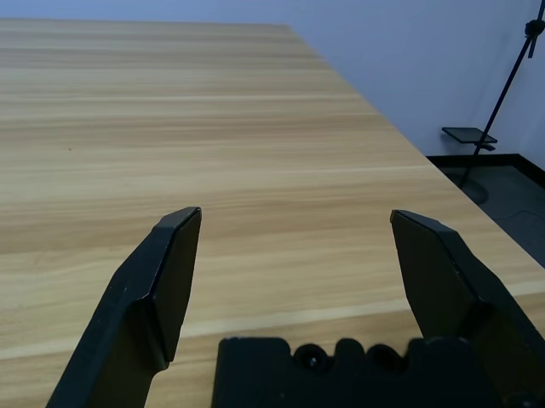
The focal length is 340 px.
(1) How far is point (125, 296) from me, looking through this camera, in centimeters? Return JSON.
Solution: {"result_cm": 7.8}
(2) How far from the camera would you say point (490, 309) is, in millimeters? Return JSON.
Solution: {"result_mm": 77}
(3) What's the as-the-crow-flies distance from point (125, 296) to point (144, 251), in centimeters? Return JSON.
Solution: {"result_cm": 1.6}
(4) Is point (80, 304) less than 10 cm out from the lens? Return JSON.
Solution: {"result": false}
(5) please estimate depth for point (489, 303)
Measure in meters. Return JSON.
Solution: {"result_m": 0.077}
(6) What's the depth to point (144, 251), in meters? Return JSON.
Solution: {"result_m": 0.091}
